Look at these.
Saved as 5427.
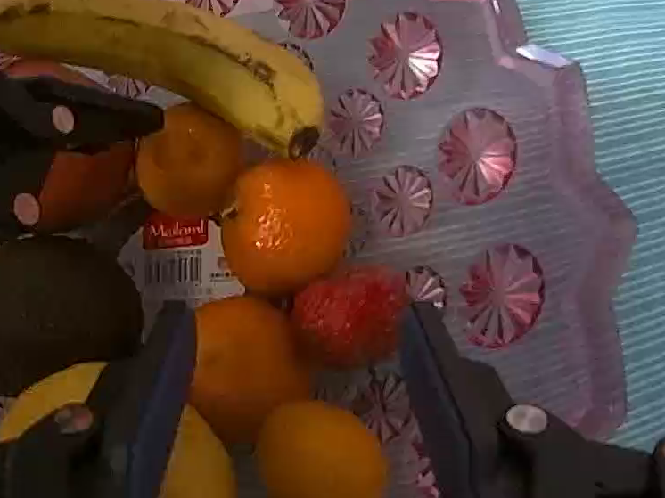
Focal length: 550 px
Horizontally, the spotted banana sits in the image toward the left.
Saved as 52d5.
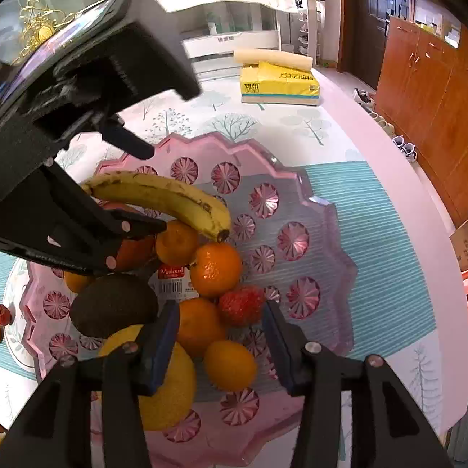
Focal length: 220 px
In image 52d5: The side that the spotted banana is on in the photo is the left.
